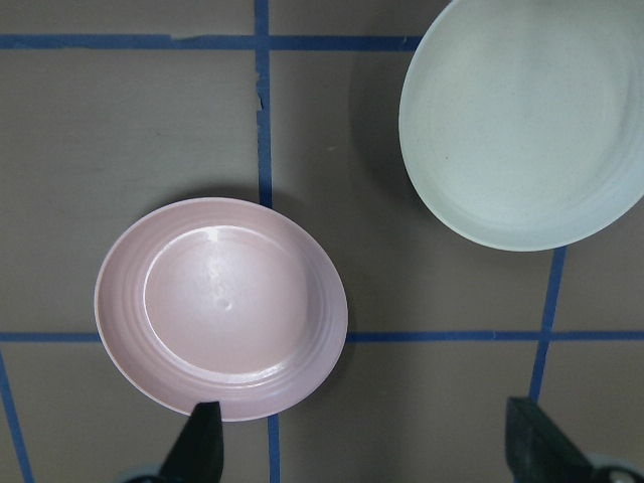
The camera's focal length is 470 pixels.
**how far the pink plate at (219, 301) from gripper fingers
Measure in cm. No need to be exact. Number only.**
26

